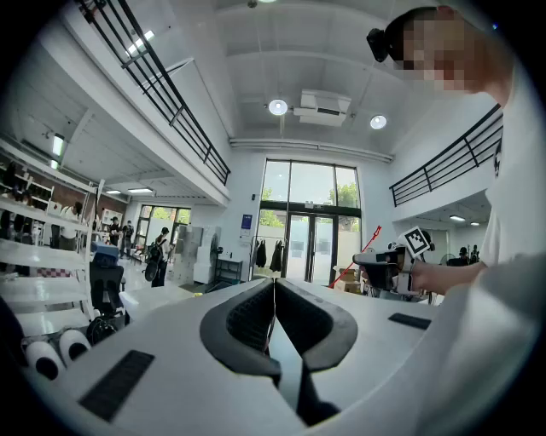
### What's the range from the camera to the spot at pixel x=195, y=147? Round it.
290 cm.

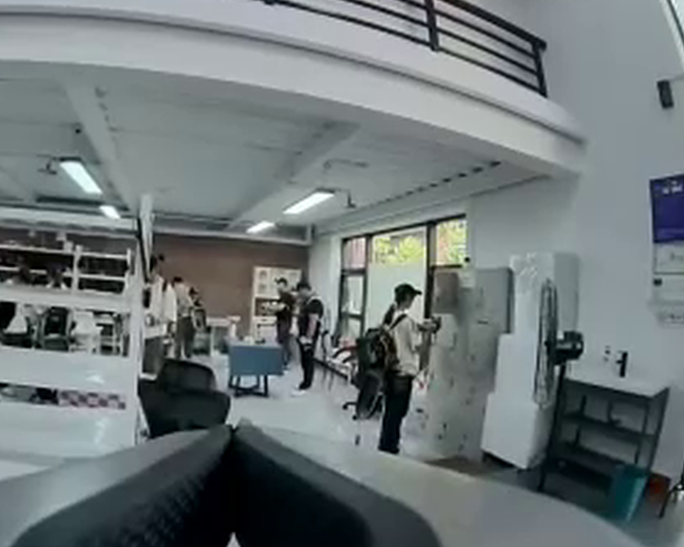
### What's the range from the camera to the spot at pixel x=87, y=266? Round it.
492 cm.

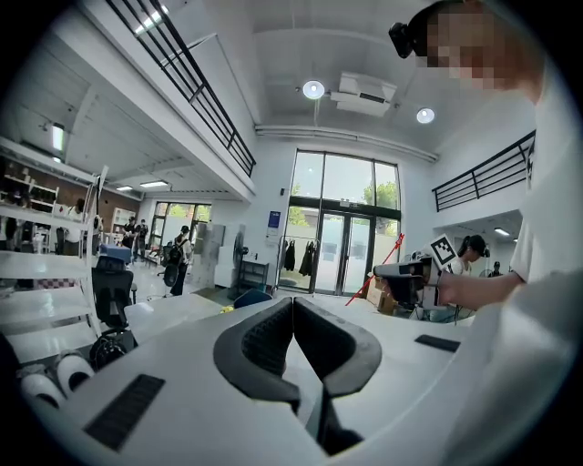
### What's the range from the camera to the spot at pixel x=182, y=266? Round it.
290 cm.

